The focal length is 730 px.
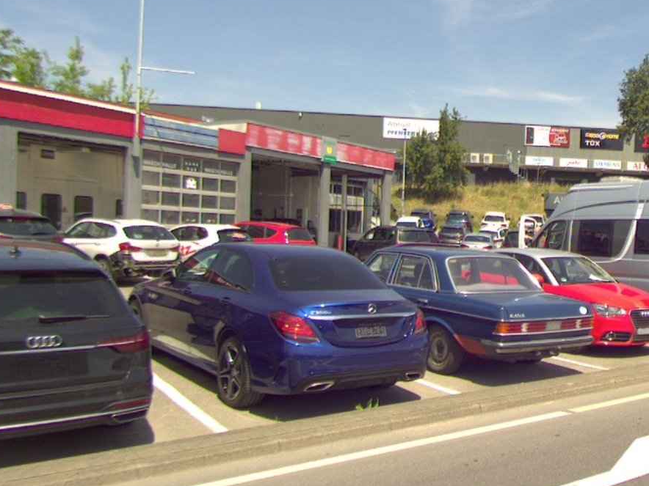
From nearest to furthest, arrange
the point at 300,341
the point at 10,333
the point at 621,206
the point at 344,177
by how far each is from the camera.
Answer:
the point at 10,333, the point at 300,341, the point at 621,206, the point at 344,177

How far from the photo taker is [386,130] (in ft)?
258

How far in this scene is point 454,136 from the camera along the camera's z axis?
6827 centimetres

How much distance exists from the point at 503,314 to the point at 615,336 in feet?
9.33

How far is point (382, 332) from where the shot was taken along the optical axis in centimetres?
666

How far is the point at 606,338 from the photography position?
31.4ft

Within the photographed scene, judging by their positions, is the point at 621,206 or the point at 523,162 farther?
the point at 523,162

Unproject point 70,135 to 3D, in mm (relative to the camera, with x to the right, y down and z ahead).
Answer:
(-6842, -2851, 22002)

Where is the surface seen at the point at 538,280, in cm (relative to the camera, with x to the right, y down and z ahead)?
(275, 46, 908)

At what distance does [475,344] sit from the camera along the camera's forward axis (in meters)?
8.00

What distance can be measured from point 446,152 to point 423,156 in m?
2.13

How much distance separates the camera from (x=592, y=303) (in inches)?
328

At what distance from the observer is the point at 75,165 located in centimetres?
2872

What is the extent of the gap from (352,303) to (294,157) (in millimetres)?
23241

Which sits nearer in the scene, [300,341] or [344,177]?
[300,341]

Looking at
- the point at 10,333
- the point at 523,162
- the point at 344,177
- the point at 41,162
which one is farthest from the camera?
the point at 523,162

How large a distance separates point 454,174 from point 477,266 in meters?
57.6

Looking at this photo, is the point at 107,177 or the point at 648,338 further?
the point at 107,177

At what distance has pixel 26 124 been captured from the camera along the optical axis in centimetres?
2103

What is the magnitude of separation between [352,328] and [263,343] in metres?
0.79

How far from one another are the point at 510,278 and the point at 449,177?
58.0 metres

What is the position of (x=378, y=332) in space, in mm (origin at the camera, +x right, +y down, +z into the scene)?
(505, 781, 6639)

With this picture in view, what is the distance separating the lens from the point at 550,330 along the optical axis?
799 centimetres
